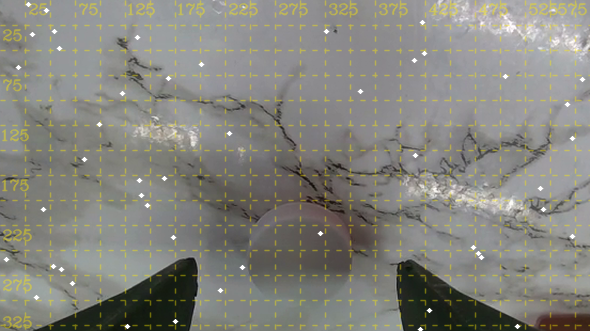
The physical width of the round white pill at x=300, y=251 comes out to 3.8 cm.
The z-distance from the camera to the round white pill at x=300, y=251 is 15.2 cm.
